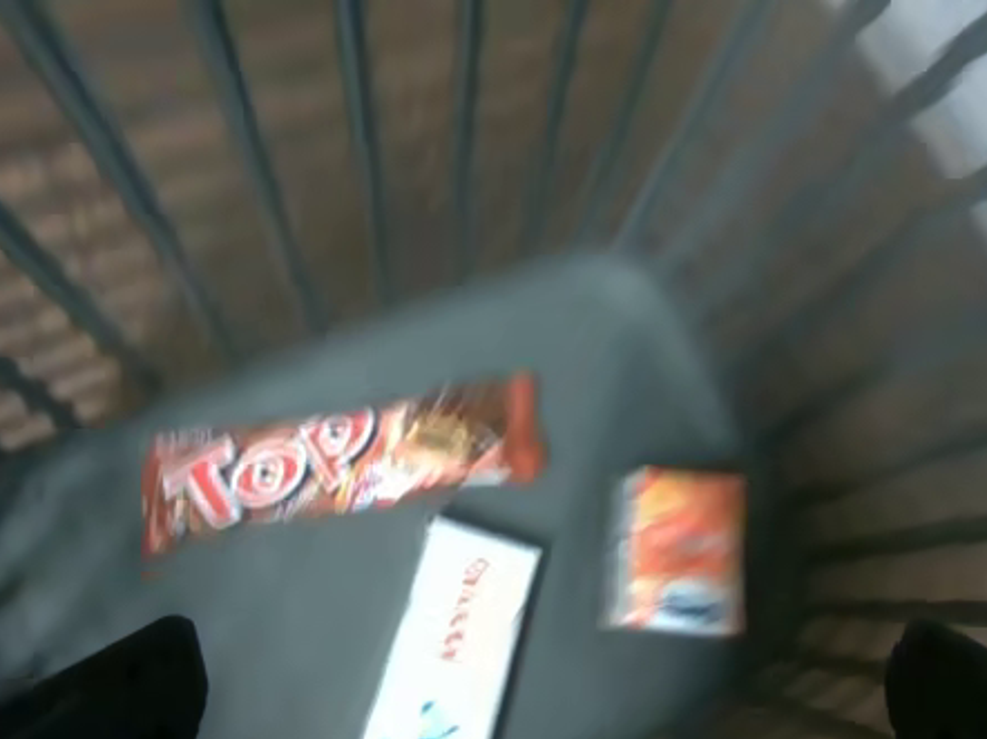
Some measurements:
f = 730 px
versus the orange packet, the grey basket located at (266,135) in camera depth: closer
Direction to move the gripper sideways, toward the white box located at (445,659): left.
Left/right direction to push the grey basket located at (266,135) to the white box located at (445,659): right.
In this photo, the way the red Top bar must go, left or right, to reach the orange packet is right.
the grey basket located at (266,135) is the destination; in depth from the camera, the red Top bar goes closer
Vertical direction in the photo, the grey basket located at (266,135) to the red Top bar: down.
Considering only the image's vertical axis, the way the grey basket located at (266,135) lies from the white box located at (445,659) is up.
